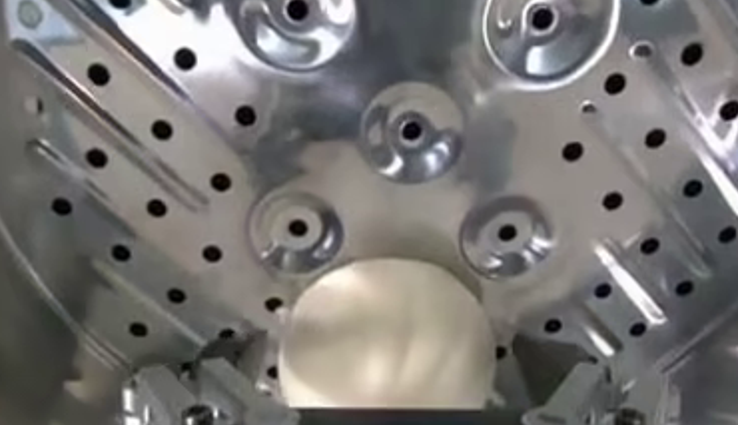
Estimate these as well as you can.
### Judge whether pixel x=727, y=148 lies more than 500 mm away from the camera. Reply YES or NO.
NO

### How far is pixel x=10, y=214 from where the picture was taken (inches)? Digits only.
8.5

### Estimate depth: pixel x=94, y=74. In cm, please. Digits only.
19.7

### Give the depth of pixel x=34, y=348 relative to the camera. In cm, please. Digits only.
22.2

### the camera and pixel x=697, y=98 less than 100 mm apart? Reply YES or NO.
NO

